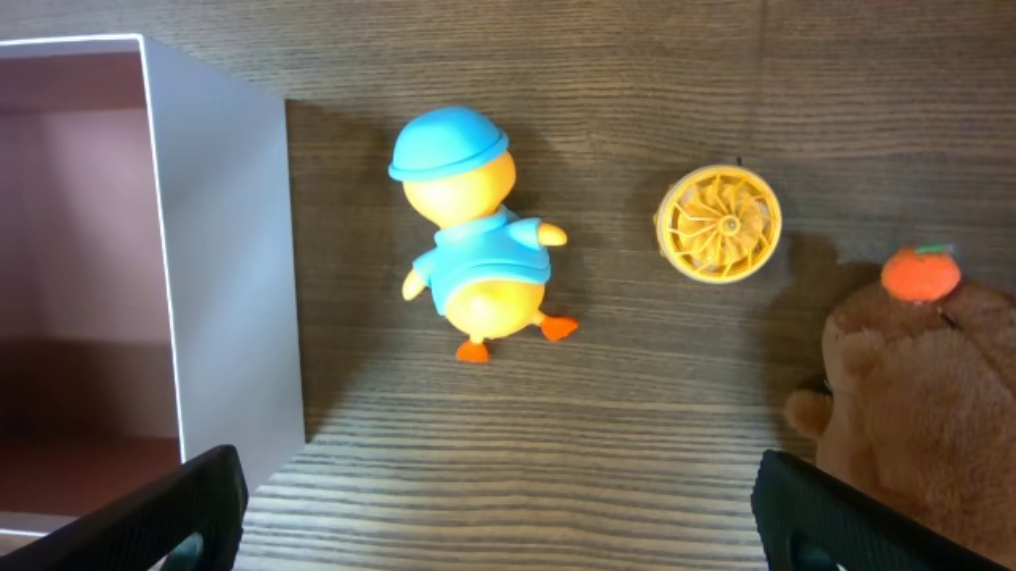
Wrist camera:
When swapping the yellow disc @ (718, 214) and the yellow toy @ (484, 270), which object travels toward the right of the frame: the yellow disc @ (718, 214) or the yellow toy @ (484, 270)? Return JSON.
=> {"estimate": "the yellow toy"}
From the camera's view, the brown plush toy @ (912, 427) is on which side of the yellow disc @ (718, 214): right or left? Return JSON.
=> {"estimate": "right"}
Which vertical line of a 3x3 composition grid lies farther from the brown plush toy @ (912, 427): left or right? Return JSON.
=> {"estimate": "left"}
